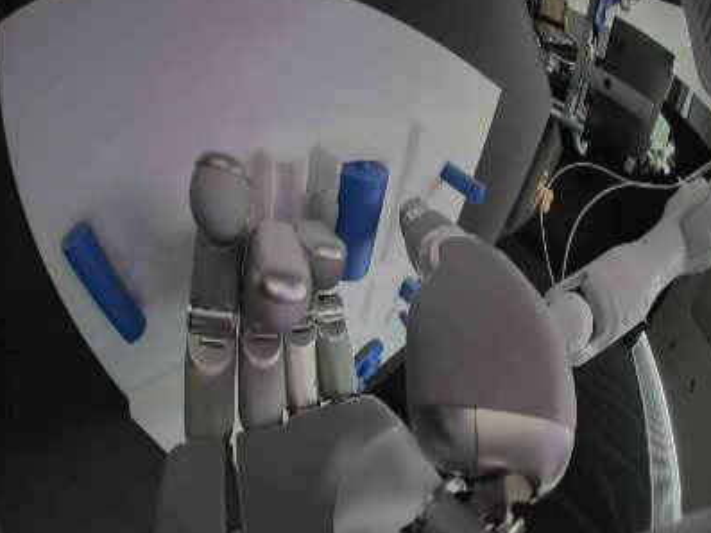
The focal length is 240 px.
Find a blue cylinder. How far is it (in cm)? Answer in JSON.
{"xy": [362, 181], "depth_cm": 12.1}
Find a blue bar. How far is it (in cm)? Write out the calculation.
Pixel: (475, 194)
Edges: (442, 169), (485, 199)
Span in pixels = sqrt((485 - 442)^2 + (199 - 169)^2) = 52 px
Real span ≈ 4.6 cm
Depth = focal length * real span / span in pixels = 240 * 4.6 / 52 = 21.2 cm
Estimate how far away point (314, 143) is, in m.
0.126
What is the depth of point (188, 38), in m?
0.064
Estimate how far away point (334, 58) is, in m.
0.108
